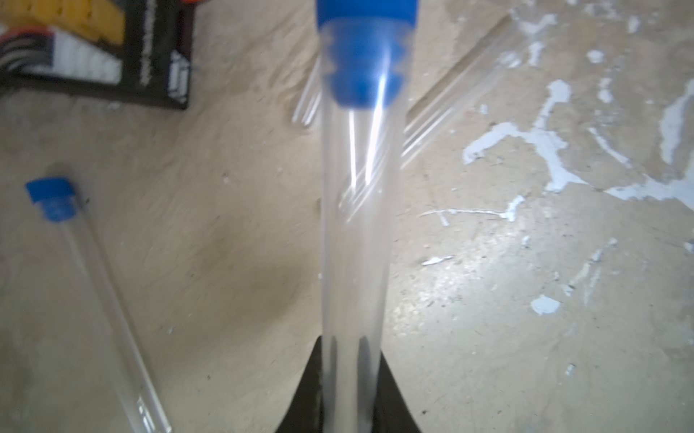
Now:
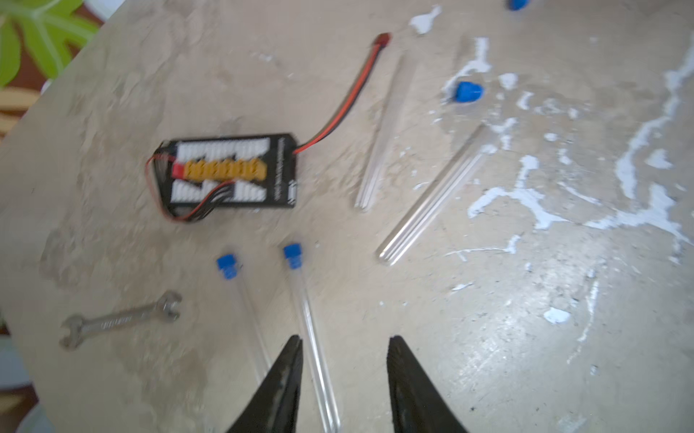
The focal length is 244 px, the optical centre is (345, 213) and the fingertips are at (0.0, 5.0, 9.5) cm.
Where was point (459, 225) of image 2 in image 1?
[448, 172]
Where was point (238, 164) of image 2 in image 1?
out of view
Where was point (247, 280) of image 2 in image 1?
[98, 225]
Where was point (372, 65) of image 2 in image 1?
out of view
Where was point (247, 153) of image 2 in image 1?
out of view
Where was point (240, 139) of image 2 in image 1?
out of view
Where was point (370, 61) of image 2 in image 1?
out of view
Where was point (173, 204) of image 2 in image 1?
out of view
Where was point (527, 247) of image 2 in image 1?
[530, 214]
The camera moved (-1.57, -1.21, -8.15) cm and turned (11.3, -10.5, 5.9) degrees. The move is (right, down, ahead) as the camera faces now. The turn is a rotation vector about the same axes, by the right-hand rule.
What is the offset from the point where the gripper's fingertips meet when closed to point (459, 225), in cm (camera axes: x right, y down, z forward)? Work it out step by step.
Match in image 1: (448, 172)
Lens distortion: small
With the camera's turn undone = (448, 172) rotated by (-11.3, 10.5, -5.9) degrees = (500, 205)
Shift in x = 500 - 459 = 41 px
Pixels from centre = 500 - 345 = 155 px
Depth = (focal length * move right - pixels from centre * move ahead) / shift = (244 * (-1.57) - 155 * (-8.15)) / 41 = (-383.08 - (-1263.25)) / 41 = 880.17 / 41 = 21.5 cm
Right of the camera = (x - centre x) * depth / focal length = (459 - 345) * 21.5 / 244 = 10.0 cm
Down from the camera = (y - centre y) * depth / focal length = (225 - 213) * 21.5 / 244 = 1.1 cm
From the fingertips = (right, down, depth) - fingertips = (10.0, 1.1, 21.5) - (0.0, 5.0, 9.5) = (10.0, -3.9, 12.0) cm
Would the fingertips close on that exact spot? no
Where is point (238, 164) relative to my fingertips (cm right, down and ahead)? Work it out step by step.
Match in image 1: out of view, so can't triangulate
Depth by eye: about 23.3 cm
Right of the camera: about -10.3 cm
Down from the camera: about -4.4 cm
From the fingertips = (right, down, depth) - fingertips = (-10.3, -4.4, 23.3) - (0.0, 5.0, 9.5) = (-10.3, -9.4, 13.8) cm
Would the fingertips close on that exact spot? no
